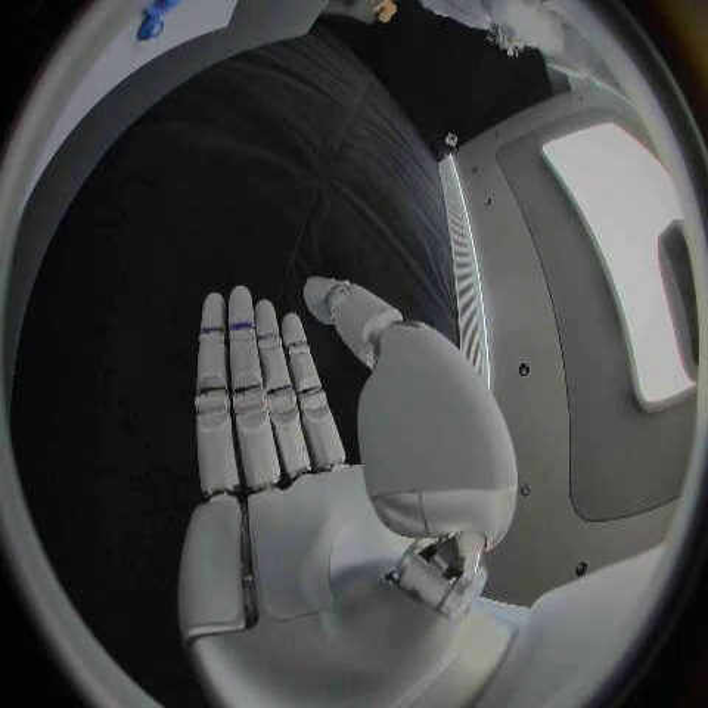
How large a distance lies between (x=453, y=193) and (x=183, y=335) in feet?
8.715

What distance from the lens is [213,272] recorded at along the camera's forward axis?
1.474 ft

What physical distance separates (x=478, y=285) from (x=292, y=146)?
1.637m

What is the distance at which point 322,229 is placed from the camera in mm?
712

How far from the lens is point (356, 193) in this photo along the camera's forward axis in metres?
0.869

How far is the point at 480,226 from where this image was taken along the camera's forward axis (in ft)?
5.048

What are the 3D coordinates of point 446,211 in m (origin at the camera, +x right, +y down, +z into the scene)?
(1.115, -1.292, 1.873)

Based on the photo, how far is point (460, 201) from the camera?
176.2 centimetres

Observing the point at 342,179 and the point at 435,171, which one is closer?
the point at 342,179

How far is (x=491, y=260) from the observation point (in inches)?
55.42

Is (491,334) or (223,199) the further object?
(491,334)

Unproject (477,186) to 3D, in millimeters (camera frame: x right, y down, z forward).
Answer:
(1395, -1446, 1582)

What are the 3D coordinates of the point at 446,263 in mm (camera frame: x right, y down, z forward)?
(870, -641, 1563)

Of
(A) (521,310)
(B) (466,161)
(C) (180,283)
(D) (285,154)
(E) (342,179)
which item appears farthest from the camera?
(B) (466,161)

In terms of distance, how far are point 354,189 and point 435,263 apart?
0.851 m

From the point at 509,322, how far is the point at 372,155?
1.381 metres

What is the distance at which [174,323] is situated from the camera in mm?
368

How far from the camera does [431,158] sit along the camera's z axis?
1.937 meters

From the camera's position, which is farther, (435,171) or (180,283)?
(435,171)

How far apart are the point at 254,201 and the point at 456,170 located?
8.389ft

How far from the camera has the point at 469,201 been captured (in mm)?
1665

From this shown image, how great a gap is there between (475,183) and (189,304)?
2574 mm

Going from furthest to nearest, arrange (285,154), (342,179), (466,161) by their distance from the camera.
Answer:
(466,161), (342,179), (285,154)
